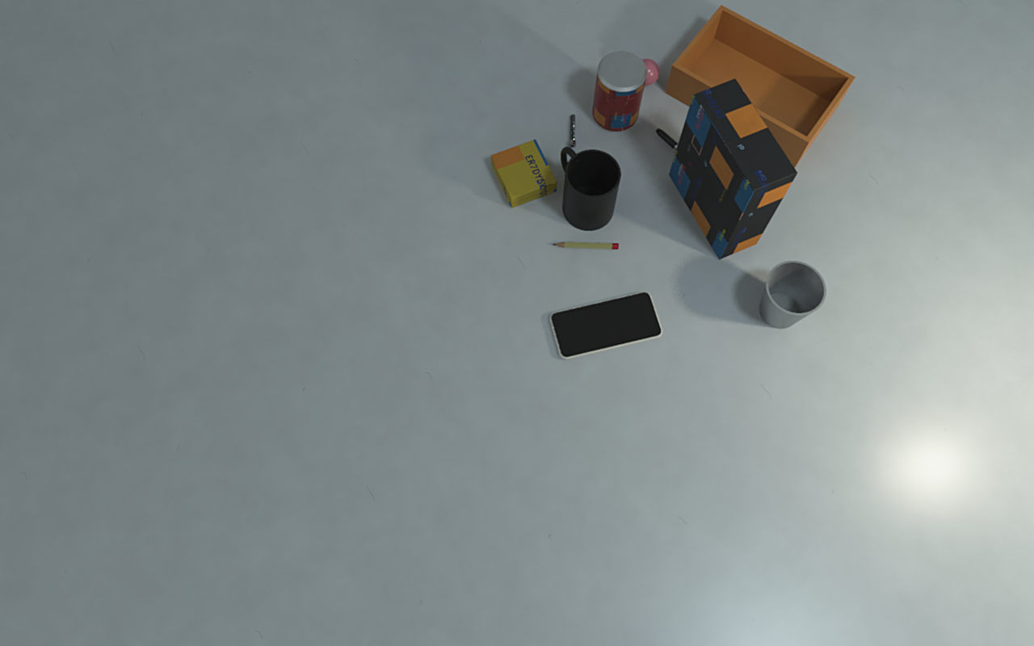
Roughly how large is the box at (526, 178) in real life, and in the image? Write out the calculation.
True span ≈ 9.0 cm
Edges: (512, 148), (536, 199)
Span in the image = √((536 − 512)² + (199 − 148)²) = 56 px
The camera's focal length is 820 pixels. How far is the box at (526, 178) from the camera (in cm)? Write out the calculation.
Distance from the camera = focal length × true span ÷ span in the image = 820 × 9.0 ÷ 56 = 131.8 cm
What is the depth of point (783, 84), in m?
1.334
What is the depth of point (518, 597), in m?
1.054
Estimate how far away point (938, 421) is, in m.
1.133
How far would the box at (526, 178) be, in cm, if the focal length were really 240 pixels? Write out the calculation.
Distance from the camera = focal length × true span ÷ span in the image = 240 × 9.0 ÷ 56 = 38.6 cm
